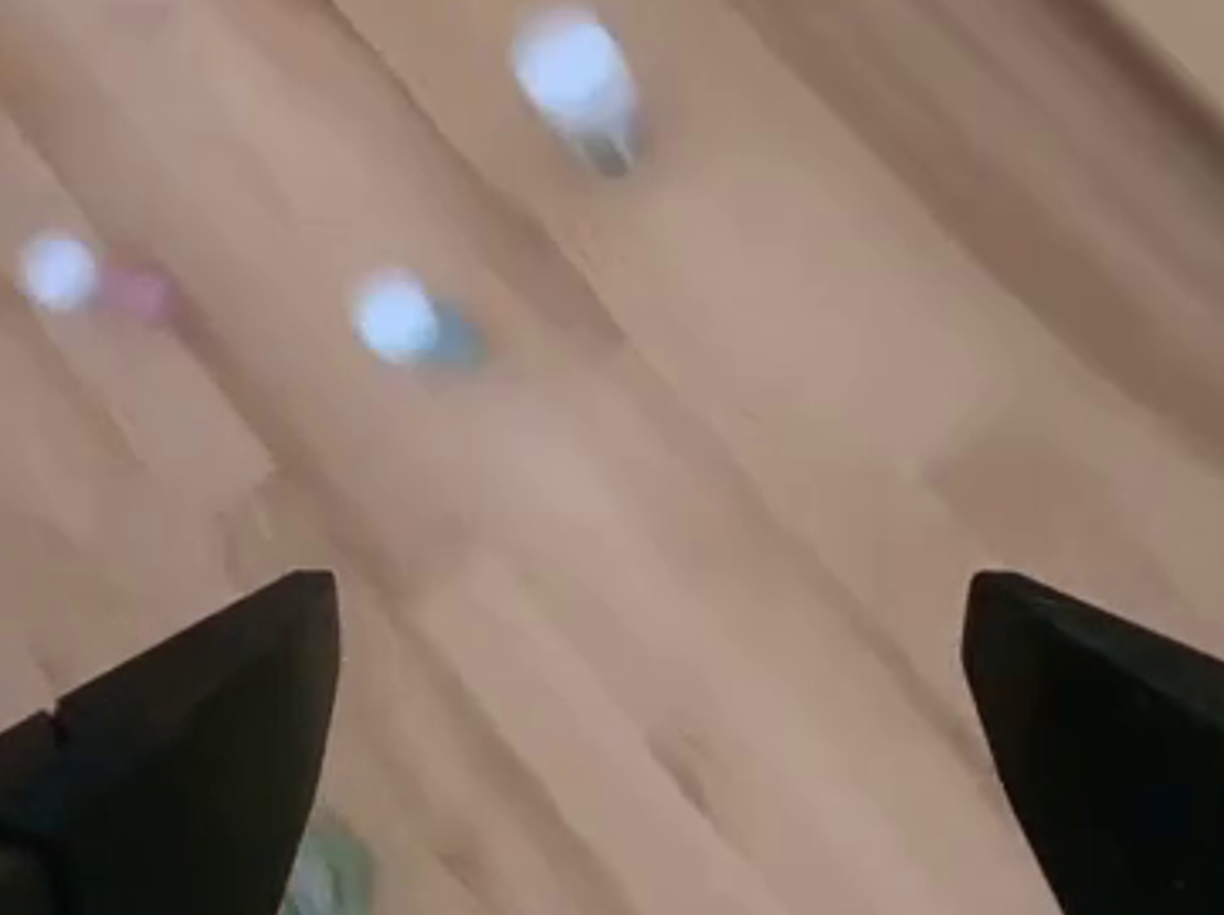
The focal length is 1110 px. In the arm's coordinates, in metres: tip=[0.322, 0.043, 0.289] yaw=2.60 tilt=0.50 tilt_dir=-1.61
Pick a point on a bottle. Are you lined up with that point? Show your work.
Bottle: pixel (564, 55)
Where the gripper would land: (797, 537)
Offset right in the image: about -0.069 m
Offset up in the image: about 0.157 m
Image right, in the arm's axes = (cos(yaw), sin(yaw)) = (cos(2.60), sin(2.60)) = (-0.857, 0.516)
Image up, in the arm's axes = (-sin(yaw), cos(yaw)) = (-0.516, -0.857)
Move = offset right * image right + offset up * image up = -0.069 * (-0.857, 0.516) + 0.157 * (-0.516, -0.857) = (-0.022, -0.170) m
Goal = tip + move = (0.322, 0.043) + (-0.022, -0.170) = (0.300, -0.127) m
Length of the move = sqrt((-0.022)^2 + (-0.170)^2) = 0.171 m
Lined up (within 0.02 m)? 0.171 >= 0.02, so no
